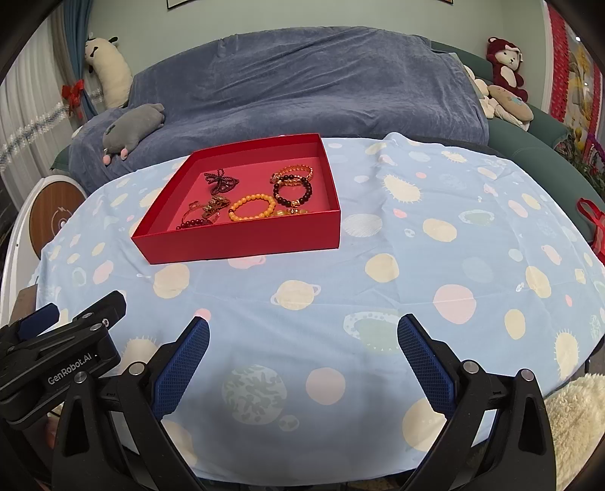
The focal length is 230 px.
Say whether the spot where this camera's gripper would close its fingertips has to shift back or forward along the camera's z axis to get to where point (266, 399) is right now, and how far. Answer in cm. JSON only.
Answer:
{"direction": "forward", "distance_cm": 1.9}

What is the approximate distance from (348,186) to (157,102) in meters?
1.52

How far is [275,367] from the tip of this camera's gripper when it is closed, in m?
0.07

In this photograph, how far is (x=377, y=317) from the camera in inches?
7.39

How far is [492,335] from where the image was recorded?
0.508 feet

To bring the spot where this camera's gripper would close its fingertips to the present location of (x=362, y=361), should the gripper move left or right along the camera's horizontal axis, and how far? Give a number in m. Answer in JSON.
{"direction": "right", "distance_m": 0.044}

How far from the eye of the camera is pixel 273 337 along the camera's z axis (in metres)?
0.18

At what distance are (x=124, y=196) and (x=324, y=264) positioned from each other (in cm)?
49.2

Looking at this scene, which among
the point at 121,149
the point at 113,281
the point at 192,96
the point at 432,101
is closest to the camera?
the point at 113,281

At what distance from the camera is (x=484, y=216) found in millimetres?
264

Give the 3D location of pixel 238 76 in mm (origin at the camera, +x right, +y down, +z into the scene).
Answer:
(-365, -988, 984)

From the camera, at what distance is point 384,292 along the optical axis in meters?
0.20

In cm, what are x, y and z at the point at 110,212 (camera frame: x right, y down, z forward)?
(-41.3, -9.0, 36.9)

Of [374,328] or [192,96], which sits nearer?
[374,328]

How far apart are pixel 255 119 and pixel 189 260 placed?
2.654 ft

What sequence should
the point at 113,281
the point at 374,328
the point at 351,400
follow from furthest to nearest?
the point at 113,281 > the point at 374,328 > the point at 351,400

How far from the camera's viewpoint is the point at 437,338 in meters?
0.17

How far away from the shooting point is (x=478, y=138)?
818 mm

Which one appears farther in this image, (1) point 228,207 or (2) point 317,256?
(1) point 228,207

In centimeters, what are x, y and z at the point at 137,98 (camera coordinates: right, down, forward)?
(-114.0, -107.4, 102.7)

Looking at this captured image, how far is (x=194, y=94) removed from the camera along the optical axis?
1.04m

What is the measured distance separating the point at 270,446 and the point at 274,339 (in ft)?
0.29

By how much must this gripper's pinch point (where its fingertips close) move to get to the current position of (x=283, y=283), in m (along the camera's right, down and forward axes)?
(-0.020, -0.009, 0.092)

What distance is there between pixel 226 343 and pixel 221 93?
134.7cm

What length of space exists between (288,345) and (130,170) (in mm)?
1144

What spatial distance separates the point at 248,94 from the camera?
1.02m
